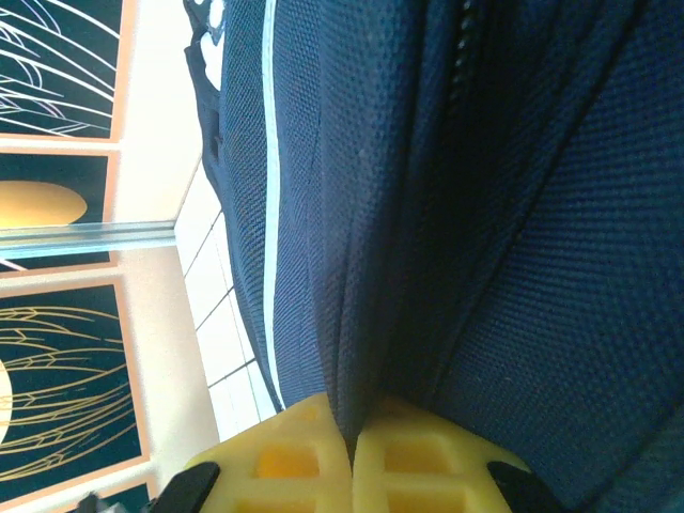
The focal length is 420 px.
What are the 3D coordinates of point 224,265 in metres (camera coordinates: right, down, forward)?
(-0.159, 0.006, 0.575)

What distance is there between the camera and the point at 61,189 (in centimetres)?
64.5

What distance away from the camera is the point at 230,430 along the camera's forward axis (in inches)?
25.19

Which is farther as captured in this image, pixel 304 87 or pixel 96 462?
pixel 96 462

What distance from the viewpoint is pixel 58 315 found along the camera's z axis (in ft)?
2.359

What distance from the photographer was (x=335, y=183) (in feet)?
0.204

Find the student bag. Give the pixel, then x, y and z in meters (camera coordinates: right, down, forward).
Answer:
(481, 214), at (0.020, -0.007, 0.061)

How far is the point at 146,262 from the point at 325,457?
0.847 meters

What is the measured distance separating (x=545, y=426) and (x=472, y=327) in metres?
0.018

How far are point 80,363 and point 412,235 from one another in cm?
80.9

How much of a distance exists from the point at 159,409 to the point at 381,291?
792 millimetres

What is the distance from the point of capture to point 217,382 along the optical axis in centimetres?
66.6

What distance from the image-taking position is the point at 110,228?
78.7 cm

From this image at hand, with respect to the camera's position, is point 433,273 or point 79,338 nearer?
point 433,273

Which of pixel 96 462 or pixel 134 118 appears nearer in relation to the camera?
pixel 134 118

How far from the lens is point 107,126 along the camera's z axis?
0.549 meters

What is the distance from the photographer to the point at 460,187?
0.197 ft

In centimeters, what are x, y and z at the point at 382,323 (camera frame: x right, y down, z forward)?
(0.6, 1.0, 6.6)
